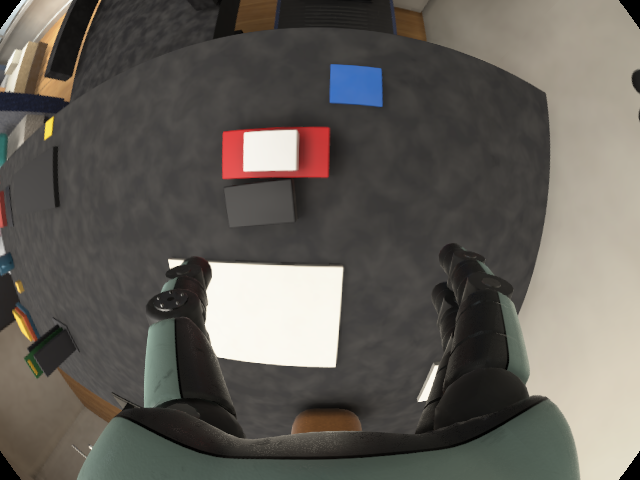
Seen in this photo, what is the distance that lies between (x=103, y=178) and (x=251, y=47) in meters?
0.349

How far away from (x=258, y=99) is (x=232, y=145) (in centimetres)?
8.0

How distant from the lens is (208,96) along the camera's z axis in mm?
258

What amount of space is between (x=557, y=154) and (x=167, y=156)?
0.783 m

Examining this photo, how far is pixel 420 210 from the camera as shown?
11.89 inches

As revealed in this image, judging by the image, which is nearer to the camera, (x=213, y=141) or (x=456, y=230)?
(x=213, y=141)

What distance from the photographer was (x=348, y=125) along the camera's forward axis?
27.3 centimetres

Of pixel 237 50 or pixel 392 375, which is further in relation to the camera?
pixel 392 375

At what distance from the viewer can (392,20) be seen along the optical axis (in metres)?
0.594

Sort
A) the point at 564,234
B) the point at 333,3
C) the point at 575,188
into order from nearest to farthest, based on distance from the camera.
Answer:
the point at 575,188
the point at 564,234
the point at 333,3

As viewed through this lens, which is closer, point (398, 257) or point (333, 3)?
point (398, 257)

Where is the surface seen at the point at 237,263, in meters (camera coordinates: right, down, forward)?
(-0.119, 0.034, 0.318)

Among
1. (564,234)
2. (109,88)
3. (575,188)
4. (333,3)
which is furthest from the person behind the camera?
(333,3)

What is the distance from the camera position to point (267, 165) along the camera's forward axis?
0.236m

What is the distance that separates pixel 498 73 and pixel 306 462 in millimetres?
483

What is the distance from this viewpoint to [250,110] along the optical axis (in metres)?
0.267

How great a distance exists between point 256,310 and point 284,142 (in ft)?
0.812

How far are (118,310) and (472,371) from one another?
602 mm

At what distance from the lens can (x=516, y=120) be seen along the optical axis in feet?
0.835

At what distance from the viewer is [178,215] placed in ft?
1.004

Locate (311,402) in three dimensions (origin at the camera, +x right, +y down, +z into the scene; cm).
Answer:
(-1.8, 35.3, 41.5)

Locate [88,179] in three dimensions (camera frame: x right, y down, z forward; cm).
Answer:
(-46.4, -12.1, 28.4)

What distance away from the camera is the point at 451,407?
35 millimetres
